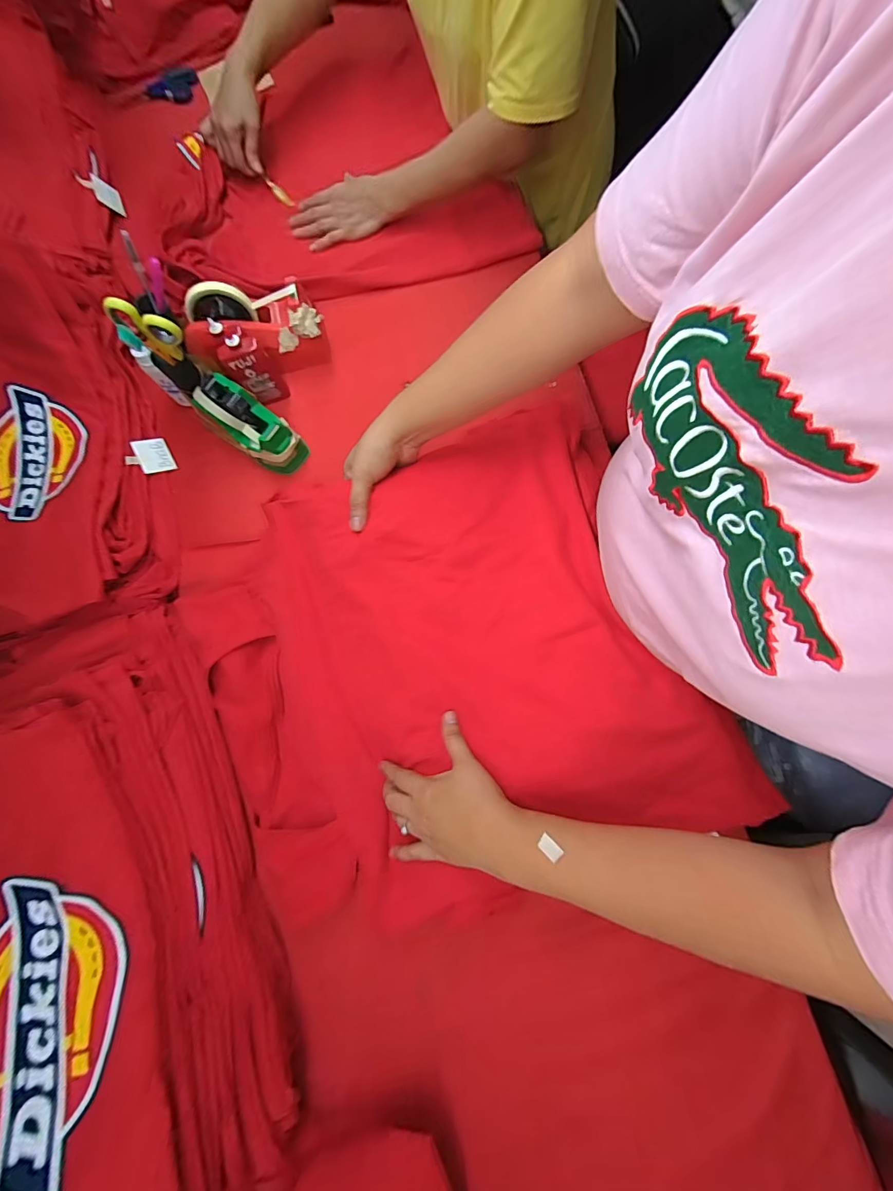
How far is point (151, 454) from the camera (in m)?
0.614
